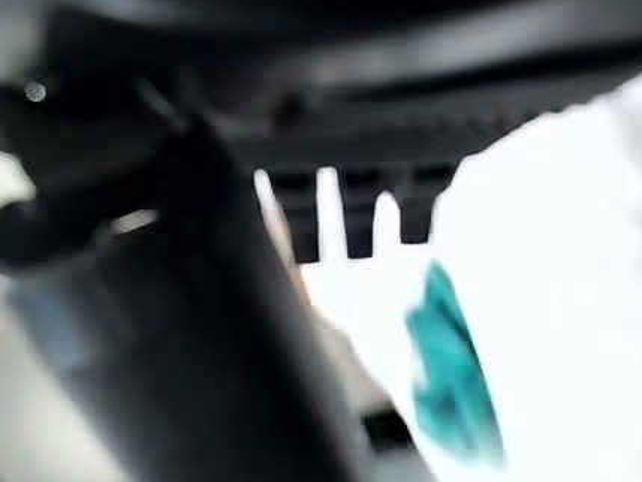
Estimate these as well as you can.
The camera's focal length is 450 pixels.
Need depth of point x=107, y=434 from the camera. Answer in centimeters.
6.2
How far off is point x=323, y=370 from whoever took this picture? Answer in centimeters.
7.0
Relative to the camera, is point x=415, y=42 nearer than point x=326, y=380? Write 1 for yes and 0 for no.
1
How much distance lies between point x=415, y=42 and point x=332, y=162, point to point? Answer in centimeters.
3.7
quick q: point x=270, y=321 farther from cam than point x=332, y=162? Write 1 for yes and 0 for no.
0
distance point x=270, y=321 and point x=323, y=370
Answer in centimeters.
1.5
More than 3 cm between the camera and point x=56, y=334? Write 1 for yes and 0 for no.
1
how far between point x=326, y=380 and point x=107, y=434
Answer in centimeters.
3.1
